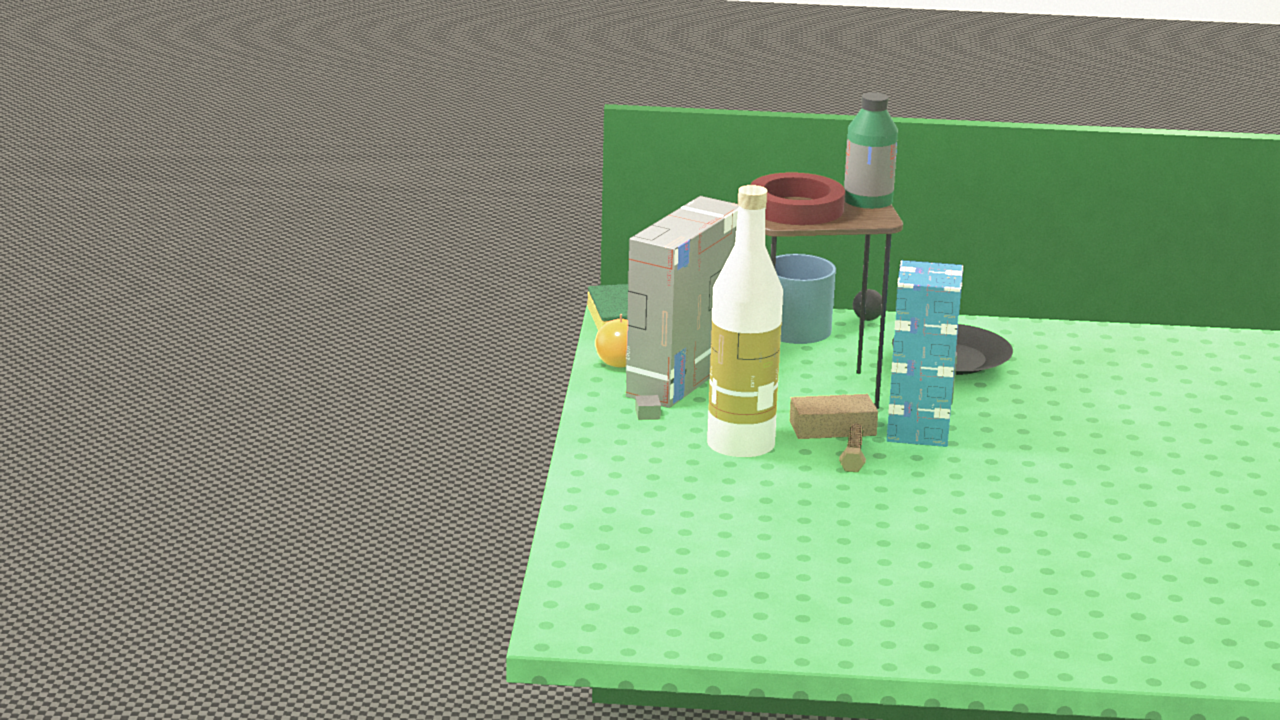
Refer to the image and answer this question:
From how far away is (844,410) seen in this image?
2773 millimetres

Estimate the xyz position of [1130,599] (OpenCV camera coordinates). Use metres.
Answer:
(0.490, 0.239, 2.456)

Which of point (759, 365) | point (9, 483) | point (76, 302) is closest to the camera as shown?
point (759, 365)

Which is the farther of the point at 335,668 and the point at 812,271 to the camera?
the point at 335,668

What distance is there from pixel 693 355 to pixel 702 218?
0.160 m

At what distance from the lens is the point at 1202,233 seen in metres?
3.392

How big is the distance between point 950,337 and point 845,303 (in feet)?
2.508

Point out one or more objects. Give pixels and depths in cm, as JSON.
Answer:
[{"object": "box", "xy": [832, 415], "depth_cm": 276.7}]

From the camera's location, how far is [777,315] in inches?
105.42

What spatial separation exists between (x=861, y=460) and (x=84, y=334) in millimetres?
2688

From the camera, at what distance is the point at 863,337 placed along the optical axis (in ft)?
9.591

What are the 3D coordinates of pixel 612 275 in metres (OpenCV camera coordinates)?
(-0.039, -0.120, 3.478)

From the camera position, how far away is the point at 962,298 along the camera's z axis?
3.455 meters

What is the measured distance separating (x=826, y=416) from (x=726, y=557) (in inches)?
12.27

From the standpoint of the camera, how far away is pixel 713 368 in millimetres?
2709

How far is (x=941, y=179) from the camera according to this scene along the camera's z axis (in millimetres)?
3386

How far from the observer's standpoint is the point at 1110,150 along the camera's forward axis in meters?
3.353

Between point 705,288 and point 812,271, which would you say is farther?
point 812,271
